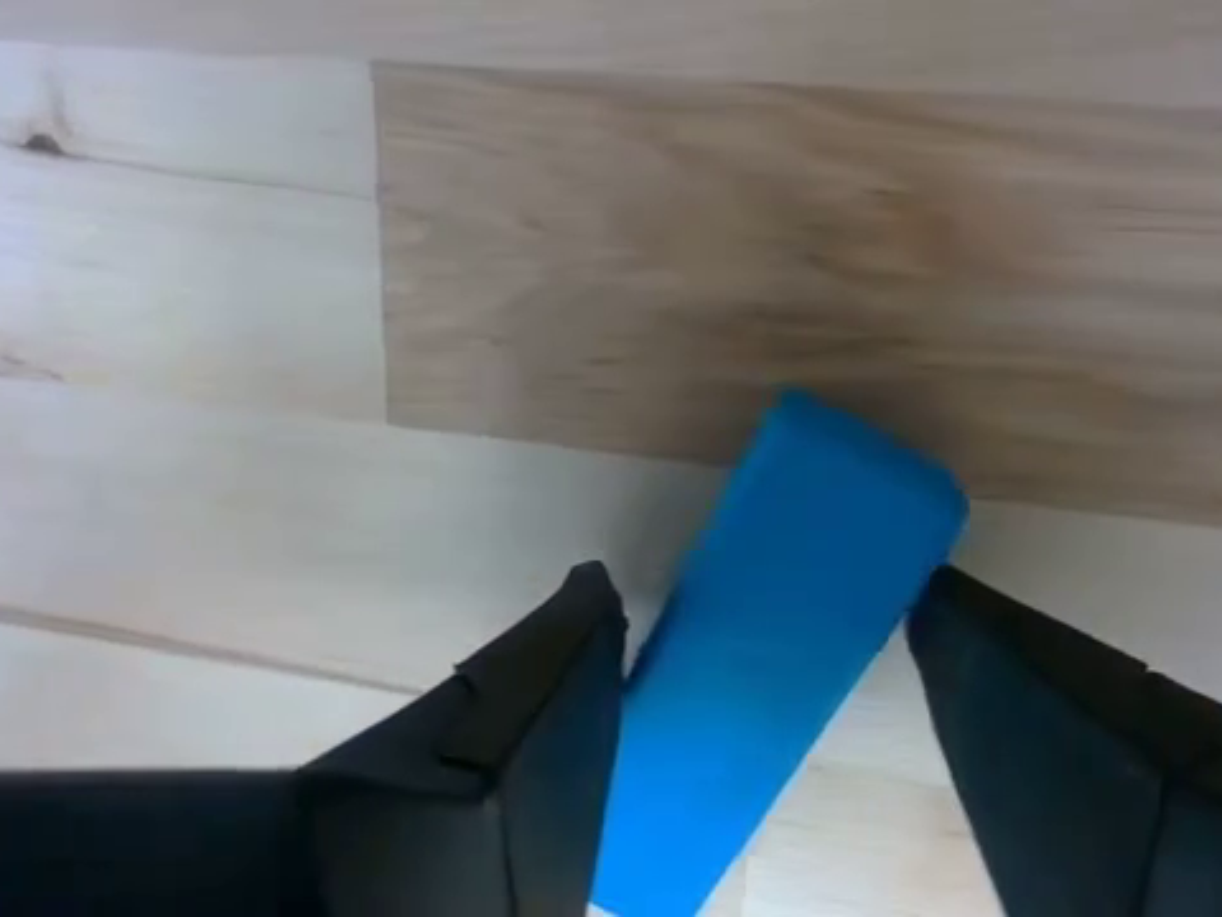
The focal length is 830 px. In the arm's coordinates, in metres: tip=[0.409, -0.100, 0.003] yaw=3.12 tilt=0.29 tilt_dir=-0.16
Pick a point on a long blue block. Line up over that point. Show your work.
Long blue block: pixel (823, 546)
Spot straight below the gripper: (769, 610)
Gap right in the picture: about 0.010 m
Gap up in the picture: about 0.016 m
Picture right, in the arm's axes = (cos(yaw), sin(yaw)) = (cos(3.12), sin(3.12)) = (-1.000, 0.022)
Picture up, in the arm's axes = (-sin(yaw), cos(yaw)) = (-0.022, -1.000)
Move = gap right * picture right + gap up * picture up = 0.010 * (-1.000, 0.022) + 0.016 * (-0.022, -1.000) = (-0.010, -0.016) m
Target = tip + move = (0.409, -0.100) + (-0.010, -0.016) = (0.399, -0.116) m
Length of the move = sqrt((-0.010)^2 + (-0.016)^2) = 0.019 m
Lined up already (within 0.02 m)? 0.019 < 0.02, so yes
